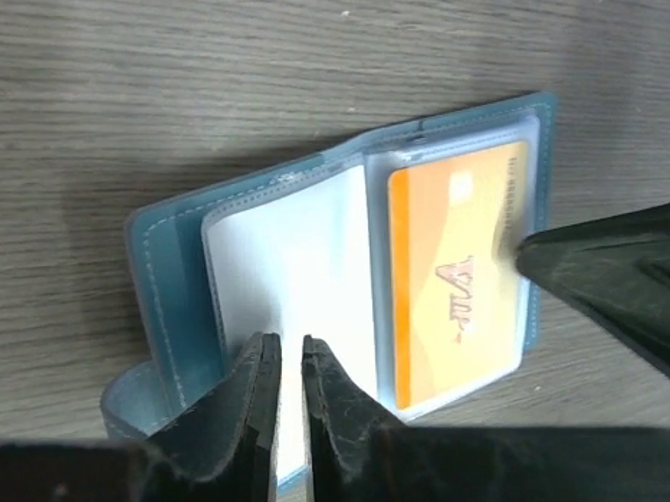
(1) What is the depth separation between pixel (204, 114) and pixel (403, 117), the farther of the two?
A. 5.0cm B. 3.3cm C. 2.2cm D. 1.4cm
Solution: B
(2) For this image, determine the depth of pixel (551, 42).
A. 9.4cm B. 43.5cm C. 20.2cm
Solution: C
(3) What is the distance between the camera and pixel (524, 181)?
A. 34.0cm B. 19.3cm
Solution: B
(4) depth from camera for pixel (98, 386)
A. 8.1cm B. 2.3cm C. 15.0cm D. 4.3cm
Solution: C
